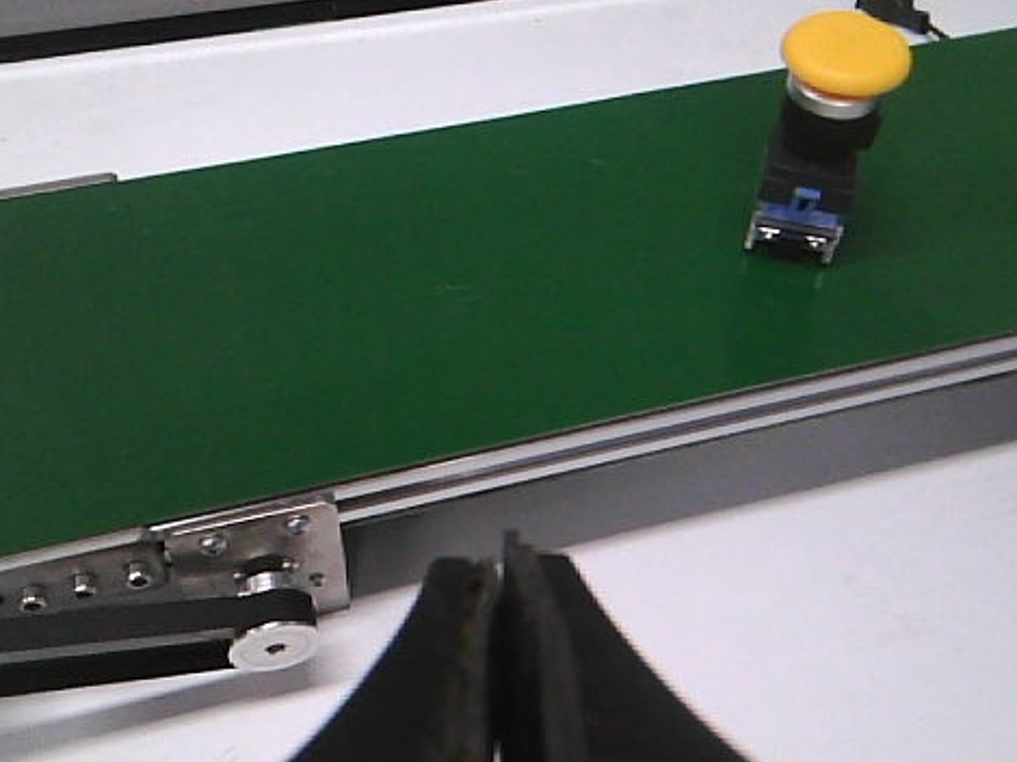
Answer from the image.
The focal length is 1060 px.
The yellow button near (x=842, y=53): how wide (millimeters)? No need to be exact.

Somewhere near 35 millimeters.

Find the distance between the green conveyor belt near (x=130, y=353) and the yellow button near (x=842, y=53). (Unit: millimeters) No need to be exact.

Straight line: 237 millimeters.

